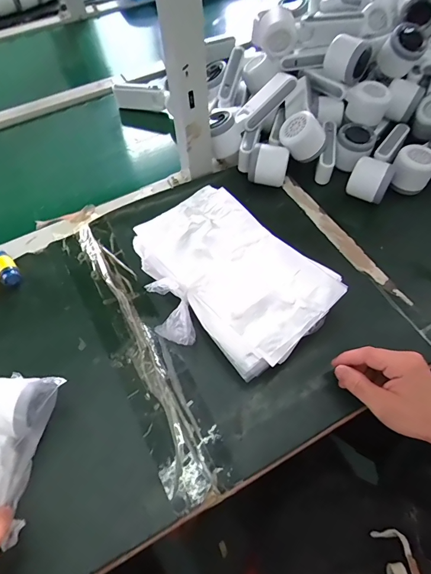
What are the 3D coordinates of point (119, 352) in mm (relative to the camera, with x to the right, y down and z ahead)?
(-117, 80, 464)

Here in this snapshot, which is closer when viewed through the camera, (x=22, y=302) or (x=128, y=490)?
(x=128, y=490)

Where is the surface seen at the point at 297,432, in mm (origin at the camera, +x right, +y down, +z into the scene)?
(88, 157, 407)

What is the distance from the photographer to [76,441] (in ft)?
1.364

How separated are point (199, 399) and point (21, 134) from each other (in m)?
0.625

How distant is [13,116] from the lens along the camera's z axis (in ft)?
2.350

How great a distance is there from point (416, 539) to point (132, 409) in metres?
0.403

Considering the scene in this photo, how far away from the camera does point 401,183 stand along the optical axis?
567 millimetres

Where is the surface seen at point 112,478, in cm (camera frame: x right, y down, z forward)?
(-10.9, 20.3, 40.2)

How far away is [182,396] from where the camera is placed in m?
0.428

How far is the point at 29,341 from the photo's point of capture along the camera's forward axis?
48.0 cm

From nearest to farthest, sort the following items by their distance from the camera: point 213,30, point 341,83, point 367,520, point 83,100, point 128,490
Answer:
1. point 128,490
2. point 367,520
3. point 341,83
4. point 83,100
5. point 213,30

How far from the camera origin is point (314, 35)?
610 mm

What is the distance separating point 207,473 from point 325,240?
344mm

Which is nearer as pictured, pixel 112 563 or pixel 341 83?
pixel 112 563

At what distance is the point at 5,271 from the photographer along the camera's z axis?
1.661 feet

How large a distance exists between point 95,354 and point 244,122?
409 mm

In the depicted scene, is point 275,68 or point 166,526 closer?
point 166,526

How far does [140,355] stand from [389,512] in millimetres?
398

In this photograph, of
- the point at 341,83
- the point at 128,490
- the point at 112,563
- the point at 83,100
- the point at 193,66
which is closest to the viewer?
the point at 112,563

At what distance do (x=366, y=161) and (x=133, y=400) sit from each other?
0.458 metres

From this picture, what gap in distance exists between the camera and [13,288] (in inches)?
20.25

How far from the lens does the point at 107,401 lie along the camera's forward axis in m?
0.429
